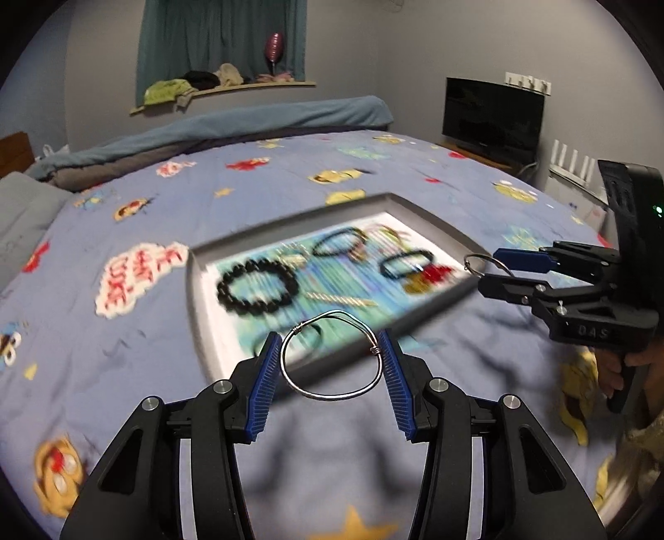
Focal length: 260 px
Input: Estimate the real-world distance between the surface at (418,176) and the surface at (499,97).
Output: around 1174mm
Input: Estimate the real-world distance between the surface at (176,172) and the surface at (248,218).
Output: around 473mm
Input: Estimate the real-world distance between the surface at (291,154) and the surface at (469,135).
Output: around 1271mm
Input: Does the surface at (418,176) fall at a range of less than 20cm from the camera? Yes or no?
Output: no
